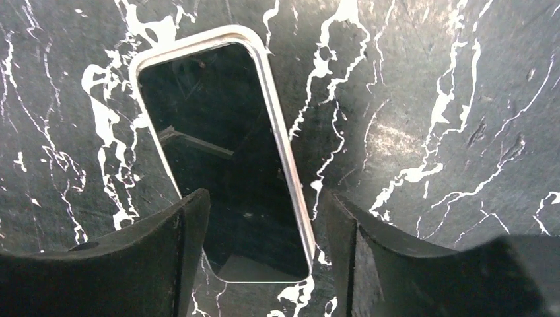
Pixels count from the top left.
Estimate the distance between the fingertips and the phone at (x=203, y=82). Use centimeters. 7.0 cm
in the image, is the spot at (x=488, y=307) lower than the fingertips yes
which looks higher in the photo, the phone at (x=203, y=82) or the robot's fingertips the phone at (x=203, y=82)
